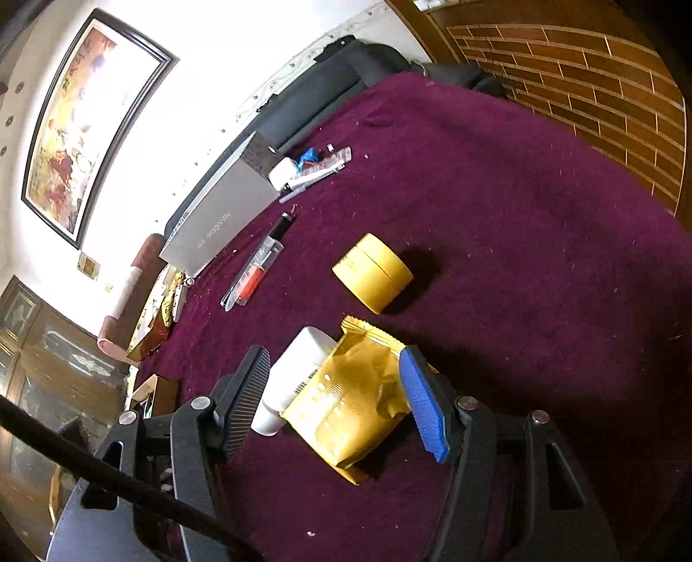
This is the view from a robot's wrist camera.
[request] what is distance between pixel x=468, y=91 and pixel x=190, y=397
Give it in cm. Tell me briefly.
[reply] distance from pixel x=468, y=91 to pixel x=190, y=397 is roughly 50.0 centimetres
[request] closer to camera: pixel x=175, y=164 or pixel x=293, y=256? Tell me briefly.
[reply] Of the two, pixel x=175, y=164 and pixel x=293, y=256, the one nearest the camera is pixel x=293, y=256.
[request] How far into the scene is pixel x=197, y=97, counting from the camera? Give it in cm. Tell me briefly.
[reply] From where the picture was taken, pixel x=197, y=97 is about 115.2 centimetres away.
[request] Seen from the camera, which is farther off, pixel x=288, y=119 or pixel x=184, y=165? Tell me briefly.
[reply] Between pixel x=288, y=119 and pixel x=184, y=165, the object deeper in the scene is pixel x=184, y=165.
